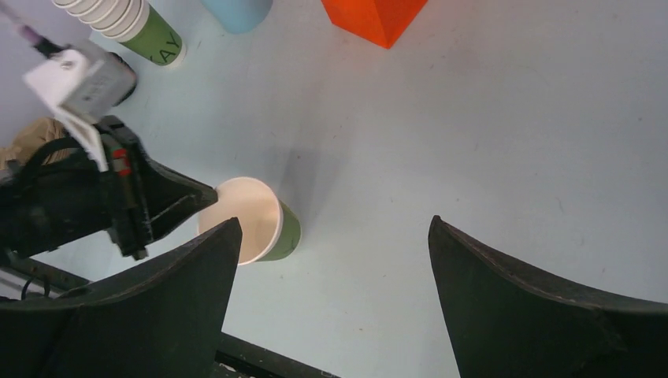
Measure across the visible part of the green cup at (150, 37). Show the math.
Actual span: about 7.2 cm
Edges: (136, 53), (165, 21)
Apparent span = sqrt((165 - 136)^2 + (53 - 21)^2) = 43 px
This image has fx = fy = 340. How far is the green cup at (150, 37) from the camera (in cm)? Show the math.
Depth = focal length * actual span / apparent span = 340 * 7.2 / 43 = 56.9 cm
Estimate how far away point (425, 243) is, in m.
0.388
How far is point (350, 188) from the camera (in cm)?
43.6
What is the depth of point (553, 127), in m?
0.378
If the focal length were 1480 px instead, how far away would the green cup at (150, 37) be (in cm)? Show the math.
Depth = focal length * actual span / apparent span = 1480 * 7.2 / 43 = 247.8 cm
